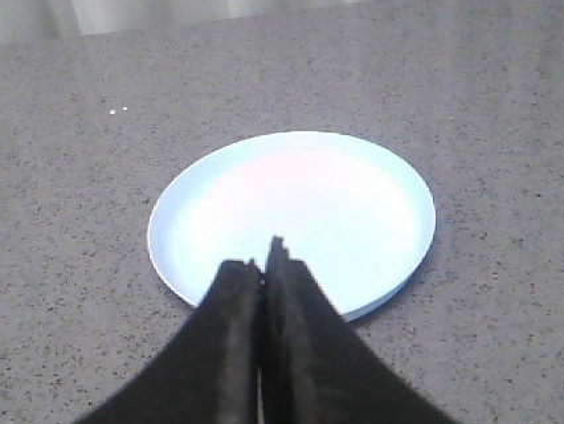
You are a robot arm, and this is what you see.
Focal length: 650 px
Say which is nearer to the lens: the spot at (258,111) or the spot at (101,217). spot at (101,217)
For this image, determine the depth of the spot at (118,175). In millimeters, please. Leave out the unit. 507
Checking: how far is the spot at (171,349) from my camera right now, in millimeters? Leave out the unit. 87
